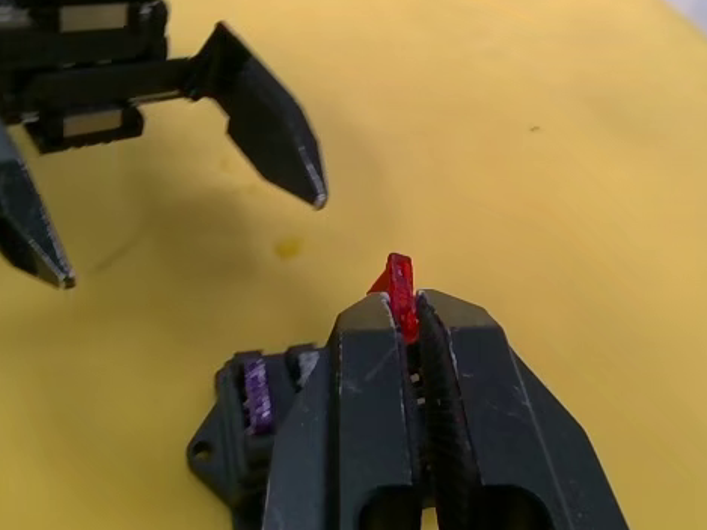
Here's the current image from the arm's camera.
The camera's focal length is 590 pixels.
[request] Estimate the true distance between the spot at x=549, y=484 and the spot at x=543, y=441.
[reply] 0.5 centimetres.
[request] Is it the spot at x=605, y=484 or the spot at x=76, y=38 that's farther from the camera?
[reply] The spot at x=76, y=38.
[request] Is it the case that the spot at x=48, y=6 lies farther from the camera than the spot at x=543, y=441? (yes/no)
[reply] Yes.
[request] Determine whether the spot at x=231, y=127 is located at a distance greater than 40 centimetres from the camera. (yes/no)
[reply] No.
